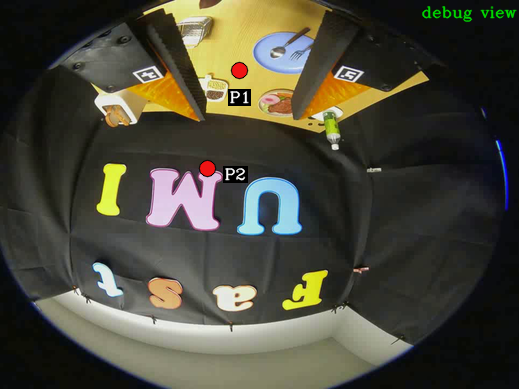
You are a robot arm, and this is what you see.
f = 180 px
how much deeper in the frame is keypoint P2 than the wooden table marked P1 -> Keypoint P2 is farther by 36.6 cm.
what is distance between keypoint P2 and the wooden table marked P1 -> 52.5 cm or so.
